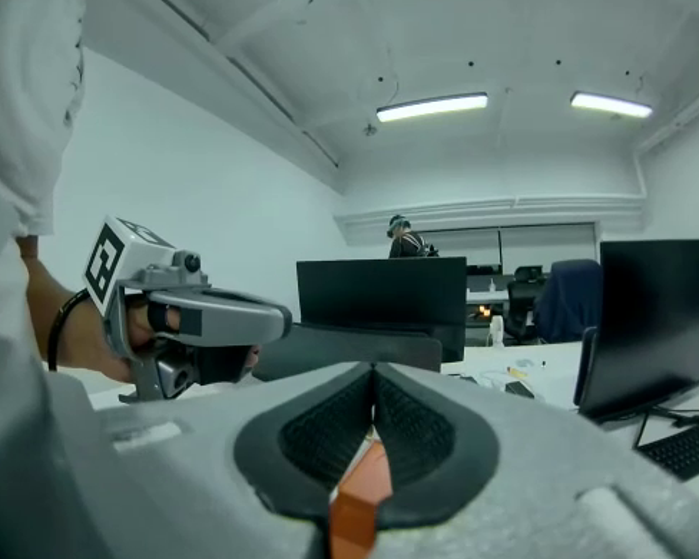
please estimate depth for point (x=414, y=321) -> Around 0.72m
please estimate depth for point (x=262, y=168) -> Around 2.10m
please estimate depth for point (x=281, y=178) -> Around 2.38m
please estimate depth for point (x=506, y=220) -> Around 2.98m
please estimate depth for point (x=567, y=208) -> Around 2.33m
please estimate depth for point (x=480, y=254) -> Around 3.26m
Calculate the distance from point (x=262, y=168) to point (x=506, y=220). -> Around 3.69m
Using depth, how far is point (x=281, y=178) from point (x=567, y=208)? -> Around 4.31m
